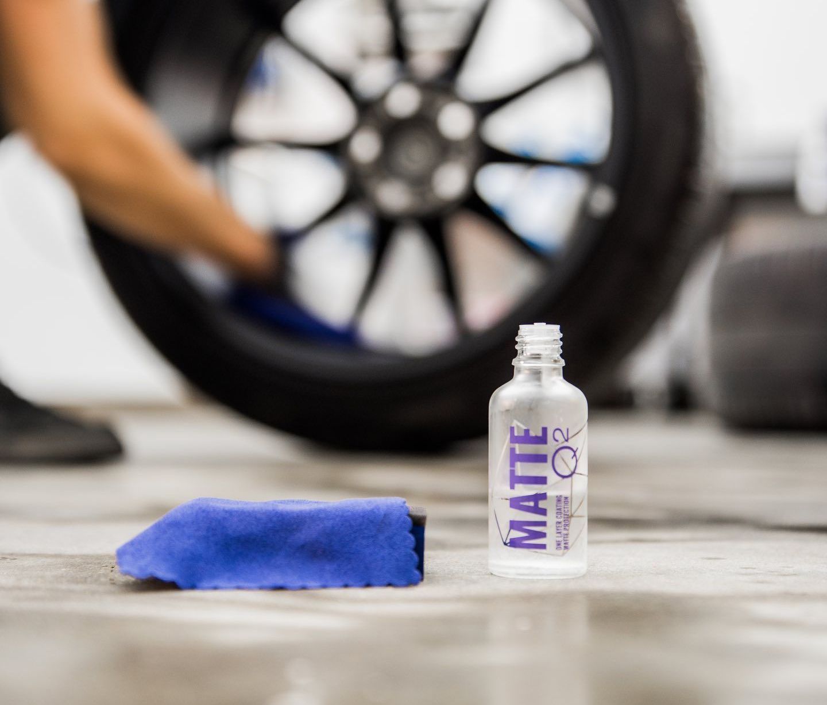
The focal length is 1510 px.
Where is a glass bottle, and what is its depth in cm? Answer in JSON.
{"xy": [537, 464], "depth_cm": 54.7}
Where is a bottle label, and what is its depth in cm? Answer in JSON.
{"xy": [541, 488], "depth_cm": 54.5}
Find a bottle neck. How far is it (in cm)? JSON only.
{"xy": [538, 353], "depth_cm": 56.5}
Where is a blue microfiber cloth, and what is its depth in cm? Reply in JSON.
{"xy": [279, 544], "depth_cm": 53.8}
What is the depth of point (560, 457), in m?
0.55
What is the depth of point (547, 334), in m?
0.56
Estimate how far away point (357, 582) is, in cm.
53.4
